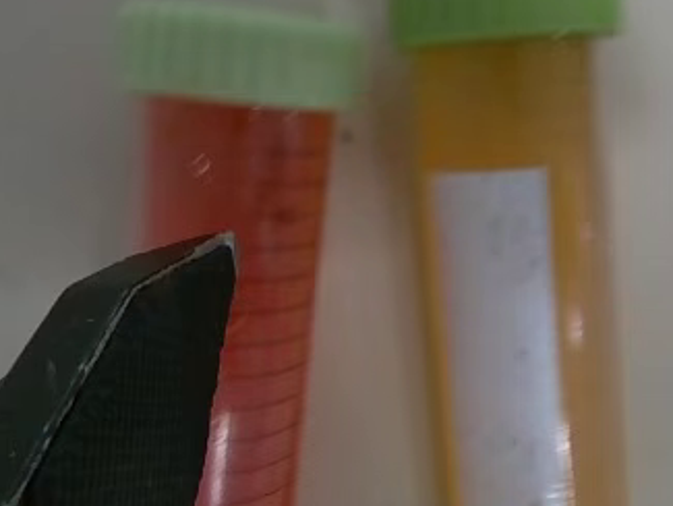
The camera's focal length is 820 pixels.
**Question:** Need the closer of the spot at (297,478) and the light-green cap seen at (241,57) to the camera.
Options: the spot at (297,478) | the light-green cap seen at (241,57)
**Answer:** the light-green cap seen at (241,57)

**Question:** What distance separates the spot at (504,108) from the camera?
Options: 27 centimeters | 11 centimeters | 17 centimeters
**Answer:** 11 centimeters

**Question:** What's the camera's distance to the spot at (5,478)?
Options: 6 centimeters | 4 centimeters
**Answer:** 6 centimeters

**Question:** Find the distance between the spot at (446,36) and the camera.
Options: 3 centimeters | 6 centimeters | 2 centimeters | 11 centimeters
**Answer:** 11 centimeters

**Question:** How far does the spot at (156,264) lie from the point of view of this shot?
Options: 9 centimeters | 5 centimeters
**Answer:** 9 centimeters

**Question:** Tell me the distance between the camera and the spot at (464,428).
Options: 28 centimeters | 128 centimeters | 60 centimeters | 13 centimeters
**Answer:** 13 centimeters

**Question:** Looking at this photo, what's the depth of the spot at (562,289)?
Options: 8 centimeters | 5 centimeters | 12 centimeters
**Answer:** 12 centimeters

